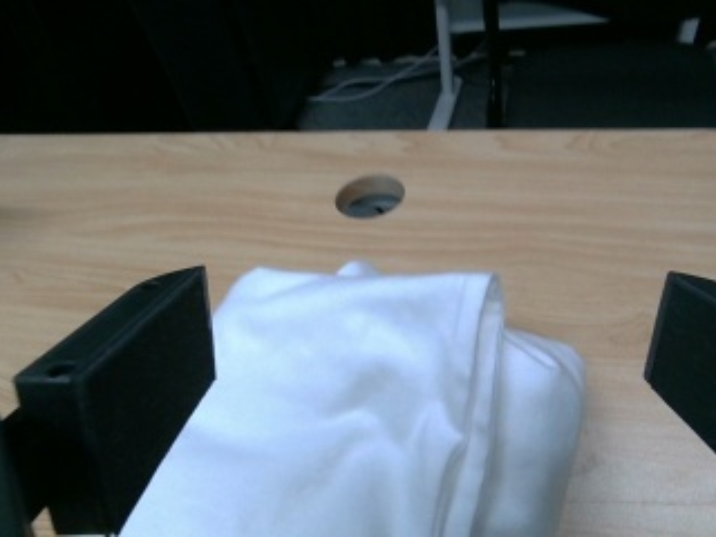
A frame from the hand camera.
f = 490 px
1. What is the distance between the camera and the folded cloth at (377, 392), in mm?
Approximately 188 mm.
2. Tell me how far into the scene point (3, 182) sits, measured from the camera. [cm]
It's about 46 cm away.
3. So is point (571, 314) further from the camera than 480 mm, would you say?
No.
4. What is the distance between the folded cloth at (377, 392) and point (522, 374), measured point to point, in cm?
They're about 6 cm apart.
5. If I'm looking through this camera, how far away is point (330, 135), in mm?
413 mm or so.
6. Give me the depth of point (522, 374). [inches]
Maybe 7 in.
